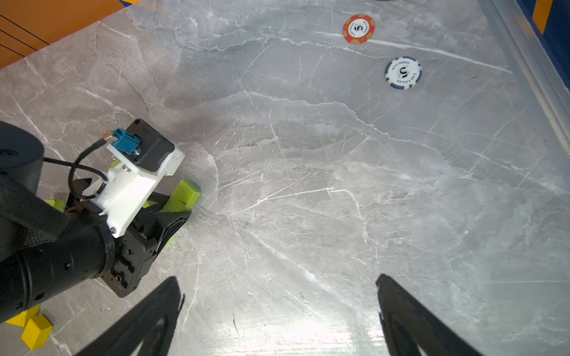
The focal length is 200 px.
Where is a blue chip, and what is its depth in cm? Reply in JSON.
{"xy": [403, 73], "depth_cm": 24.8}
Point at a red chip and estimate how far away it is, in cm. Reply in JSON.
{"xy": [359, 29], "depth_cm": 27.2}
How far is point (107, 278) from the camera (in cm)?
20.0
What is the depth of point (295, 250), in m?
0.24
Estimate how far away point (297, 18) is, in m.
0.30
